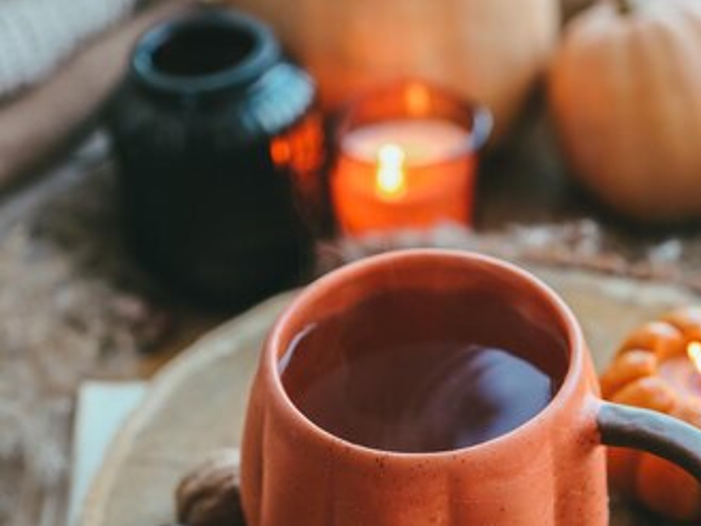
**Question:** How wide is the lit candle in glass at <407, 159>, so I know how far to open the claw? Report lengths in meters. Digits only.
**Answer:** 0.066

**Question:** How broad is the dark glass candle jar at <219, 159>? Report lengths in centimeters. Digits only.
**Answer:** 8.0

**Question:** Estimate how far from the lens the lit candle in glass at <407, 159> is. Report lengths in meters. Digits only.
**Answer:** 0.877

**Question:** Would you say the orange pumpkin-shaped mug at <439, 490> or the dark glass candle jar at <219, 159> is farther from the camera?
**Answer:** dark glass candle jar

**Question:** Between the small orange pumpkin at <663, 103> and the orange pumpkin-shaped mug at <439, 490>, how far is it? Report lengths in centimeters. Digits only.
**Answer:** 32.4

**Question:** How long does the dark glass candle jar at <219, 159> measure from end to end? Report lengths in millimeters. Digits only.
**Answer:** 117

